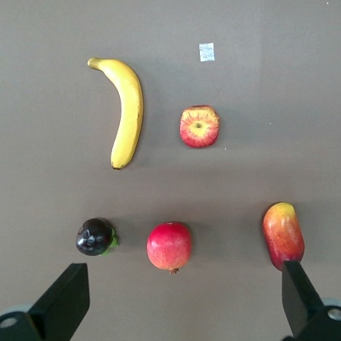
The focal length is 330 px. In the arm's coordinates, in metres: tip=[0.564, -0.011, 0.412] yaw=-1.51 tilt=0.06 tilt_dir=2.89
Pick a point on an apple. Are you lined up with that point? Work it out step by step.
Apple: pixel (200, 127)
Going straight down, the gripper lands at: (207, 144)
Offset right in the picture: about -0.009 m
Offset up in the picture: about 0.037 m
Picture right, in the arm's axes = (cos(yaw), sin(yaw)) = (cos(-1.51), sin(-1.51)) = (0.061, -0.998)
Picture up, in the arm's axes = (-sin(yaw), cos(yaw)) = (0.998, 0.061)
Move = offset right * picture right + offset up * picture up = -0.009 * (0.061, -0.998) + 0.037 * (0.998, 0.061) = (0.036, 0.011) m
New position = tip + move = (0.564, -0.011) + (0.036, 0.011) = (0.600, 0.000) m
Length of the move = sqrt(0.036^2 + 0.011^2) = 0.038 m
Lined up (within 0.02 m)? 0.038 >= 0.02, so no
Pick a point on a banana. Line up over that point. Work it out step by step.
Banana: pixel (125, 112)
Going straight down, the gripper lands at: (207, 144)
Offset right in the picture: about -0.131 m
Offset up in the picture: about 0.060 m
Picture right, in the arm's axes = (cos(yaw), sin(yaw)) = (cos(-1.51), sin(-1.51)) = (0.061, -0.998)
Picture up, in the arm's axes = (-sin(yaw), cos(yaw)) = (0.998, 0.061)
Move = offset right * picture right + offset up * picture up = -0.131 * (0.061, -0.998) + 0.060 * (0.998, 0.061) = (0.052, 0.134) m
New position = tip + move = (0.564, -0.011) + (0.052, 0.134) = (0.616, 0.123) m
Length of the move = sqrt(0.052^2 + 0.134^2) = 0.144 m
Already lined up (within 0.02 m)? 0.144 >= 0.02, so no
